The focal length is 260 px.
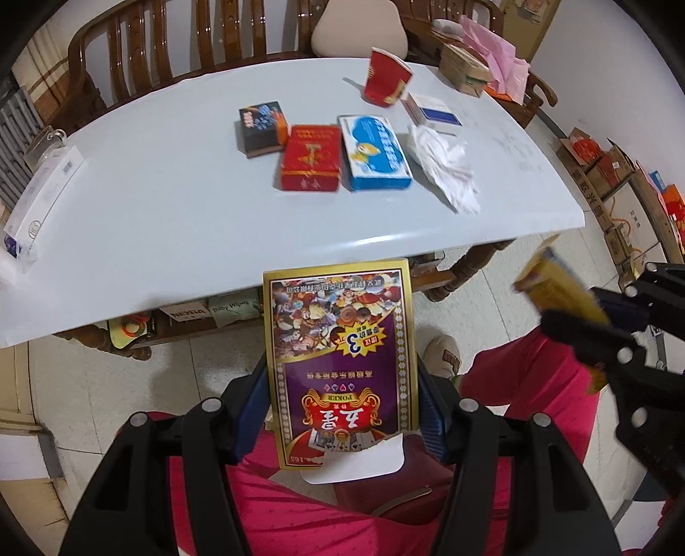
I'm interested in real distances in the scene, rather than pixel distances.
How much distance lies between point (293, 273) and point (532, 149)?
1.695 feet

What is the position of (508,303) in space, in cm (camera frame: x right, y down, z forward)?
(61.1, 5.8, 81.3)

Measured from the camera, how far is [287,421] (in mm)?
94

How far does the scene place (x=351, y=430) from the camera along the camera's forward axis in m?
0.090

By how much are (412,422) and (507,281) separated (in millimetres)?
969

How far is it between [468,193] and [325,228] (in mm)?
164

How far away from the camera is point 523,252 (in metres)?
0.908

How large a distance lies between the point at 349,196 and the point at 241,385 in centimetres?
20.7

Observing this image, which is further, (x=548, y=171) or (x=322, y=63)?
(x=322, y=63)

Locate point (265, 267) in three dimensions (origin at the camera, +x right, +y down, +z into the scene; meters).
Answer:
(-0.062, -0.016, 0.213)

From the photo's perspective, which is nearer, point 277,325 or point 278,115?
point 277,325

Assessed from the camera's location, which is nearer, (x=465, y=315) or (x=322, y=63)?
(x=322, y=63)

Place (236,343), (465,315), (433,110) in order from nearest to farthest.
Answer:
1. (433,110)
2. (236,343)
3. (465,315)

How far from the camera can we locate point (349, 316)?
97 millimetres

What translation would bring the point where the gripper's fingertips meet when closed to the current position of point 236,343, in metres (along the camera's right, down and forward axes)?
(-0.287, 0.120, 0.546)

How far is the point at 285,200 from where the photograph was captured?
0.779ft

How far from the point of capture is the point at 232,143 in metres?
0.263

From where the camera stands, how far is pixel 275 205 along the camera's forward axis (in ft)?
0.769

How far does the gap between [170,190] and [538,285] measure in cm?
32.3

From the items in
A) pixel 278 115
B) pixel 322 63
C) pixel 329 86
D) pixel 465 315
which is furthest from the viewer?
pixel 465 315

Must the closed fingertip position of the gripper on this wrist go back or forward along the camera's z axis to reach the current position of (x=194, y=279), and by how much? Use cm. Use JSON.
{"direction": "forward", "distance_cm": 7.2}

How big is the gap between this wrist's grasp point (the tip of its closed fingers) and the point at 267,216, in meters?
0.156

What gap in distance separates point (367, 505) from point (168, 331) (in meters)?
0.540

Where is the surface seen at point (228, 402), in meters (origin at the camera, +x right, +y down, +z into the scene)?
(-0.038, 0.040, 0.078)

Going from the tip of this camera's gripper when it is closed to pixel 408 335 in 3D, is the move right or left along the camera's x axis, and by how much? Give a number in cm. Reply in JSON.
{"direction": "right", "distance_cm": 2.5}

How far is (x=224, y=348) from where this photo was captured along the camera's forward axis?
0.668m

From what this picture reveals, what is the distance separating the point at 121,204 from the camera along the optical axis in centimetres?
22.0
